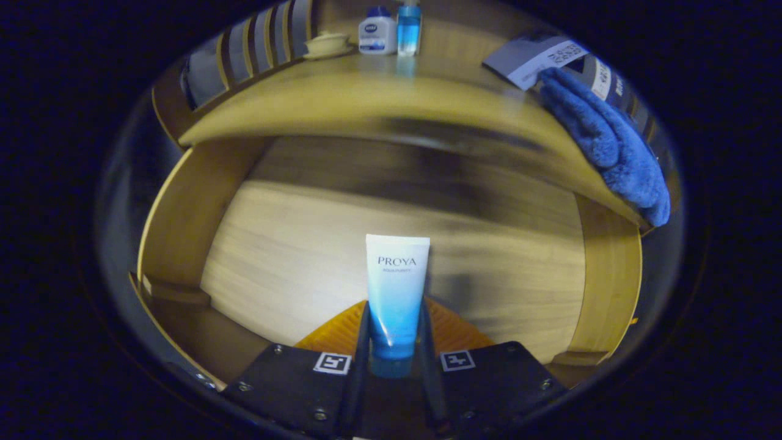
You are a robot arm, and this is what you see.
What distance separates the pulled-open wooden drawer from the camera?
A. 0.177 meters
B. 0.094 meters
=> A. 0.177 meters
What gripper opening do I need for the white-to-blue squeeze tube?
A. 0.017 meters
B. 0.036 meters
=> B. 0.036 meters
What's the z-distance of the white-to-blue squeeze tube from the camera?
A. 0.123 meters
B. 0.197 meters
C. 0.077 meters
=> A. 0.123 meters
